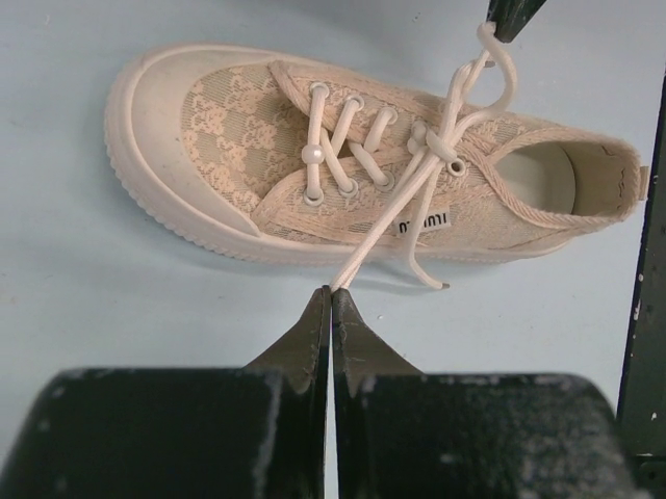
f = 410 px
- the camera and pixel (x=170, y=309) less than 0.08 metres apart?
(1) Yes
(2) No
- 2
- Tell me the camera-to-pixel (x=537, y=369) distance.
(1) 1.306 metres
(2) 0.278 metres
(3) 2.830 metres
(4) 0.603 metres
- 2
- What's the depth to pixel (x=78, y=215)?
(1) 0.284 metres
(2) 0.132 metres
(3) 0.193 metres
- 3
